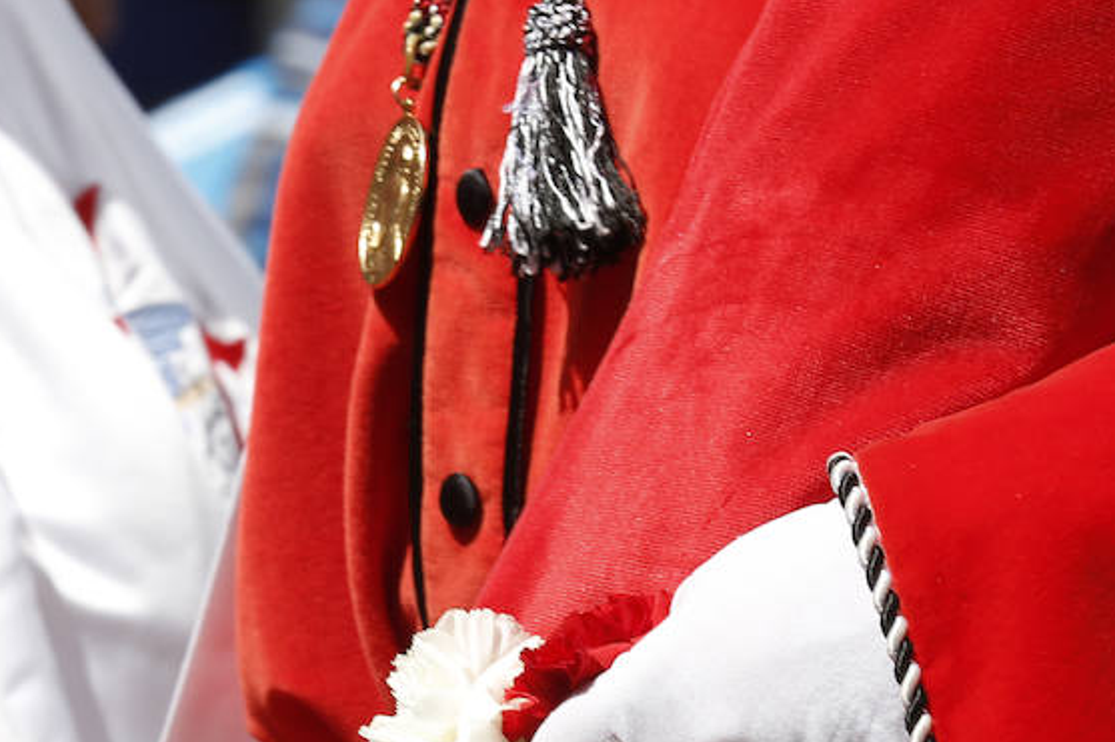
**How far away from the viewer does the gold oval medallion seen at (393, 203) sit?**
Approx. 86.3cm

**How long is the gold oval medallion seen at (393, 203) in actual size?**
Approx. 5.1cm

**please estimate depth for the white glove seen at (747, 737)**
Approx. 68.4cm

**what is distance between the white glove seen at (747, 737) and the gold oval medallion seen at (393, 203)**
Approx. 24.7cm

